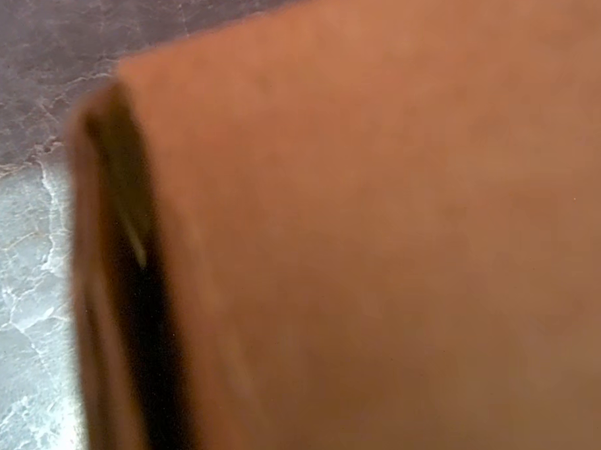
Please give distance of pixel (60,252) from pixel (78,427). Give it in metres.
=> 0.068 metres
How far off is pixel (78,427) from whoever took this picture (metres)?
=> 0.175 metres
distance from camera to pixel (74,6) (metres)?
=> 0.144 metres
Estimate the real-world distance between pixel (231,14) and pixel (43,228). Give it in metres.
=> 0.108 metres
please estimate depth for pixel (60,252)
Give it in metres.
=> 0.159 metres
